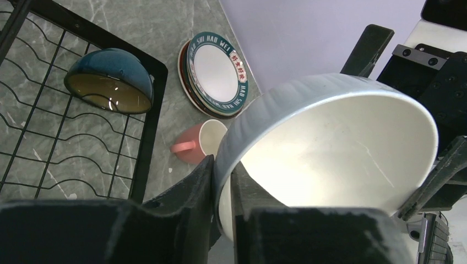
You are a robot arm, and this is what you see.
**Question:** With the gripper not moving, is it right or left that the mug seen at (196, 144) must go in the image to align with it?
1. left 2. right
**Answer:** 2.

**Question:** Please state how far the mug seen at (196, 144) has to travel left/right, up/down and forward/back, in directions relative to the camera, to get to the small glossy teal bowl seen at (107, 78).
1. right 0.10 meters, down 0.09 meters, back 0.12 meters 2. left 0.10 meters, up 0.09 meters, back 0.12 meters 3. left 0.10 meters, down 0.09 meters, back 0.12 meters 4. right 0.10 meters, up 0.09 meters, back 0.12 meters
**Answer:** 2.

